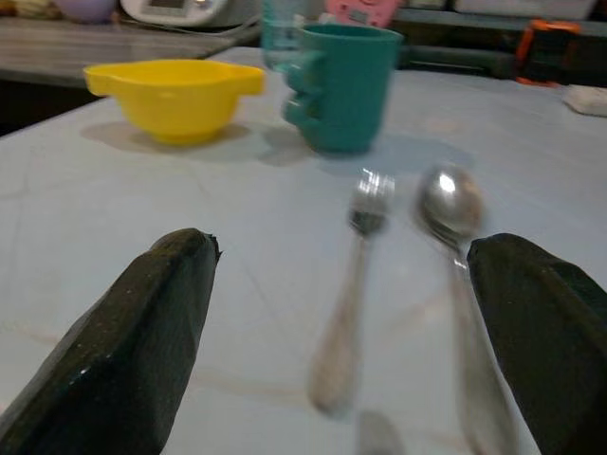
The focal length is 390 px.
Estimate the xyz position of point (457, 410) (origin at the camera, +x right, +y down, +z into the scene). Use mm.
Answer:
(54, 67, 136)

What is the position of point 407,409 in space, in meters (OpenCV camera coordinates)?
(0.036, 0.066, 0.136)

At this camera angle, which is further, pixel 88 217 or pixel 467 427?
pixel 88 217

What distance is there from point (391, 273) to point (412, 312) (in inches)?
1.07

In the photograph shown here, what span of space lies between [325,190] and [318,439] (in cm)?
17.2

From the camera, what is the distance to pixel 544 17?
26.17 inches

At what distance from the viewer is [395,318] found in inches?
6.75

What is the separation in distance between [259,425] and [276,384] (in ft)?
0.052

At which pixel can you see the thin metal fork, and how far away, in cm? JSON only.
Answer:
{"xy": [350, 285], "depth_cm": 18.7}

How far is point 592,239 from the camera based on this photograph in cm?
23.1

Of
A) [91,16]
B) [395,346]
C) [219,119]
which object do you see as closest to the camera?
[395,346]

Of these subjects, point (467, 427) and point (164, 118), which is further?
point (164, 118)

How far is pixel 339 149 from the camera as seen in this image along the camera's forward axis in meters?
0.324

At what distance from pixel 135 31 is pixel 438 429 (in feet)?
3.210

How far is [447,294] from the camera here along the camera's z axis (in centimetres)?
18.4

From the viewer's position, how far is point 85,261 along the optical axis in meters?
0.195

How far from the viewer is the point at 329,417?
13.2 centimetres

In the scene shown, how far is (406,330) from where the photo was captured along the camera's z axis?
0.165m
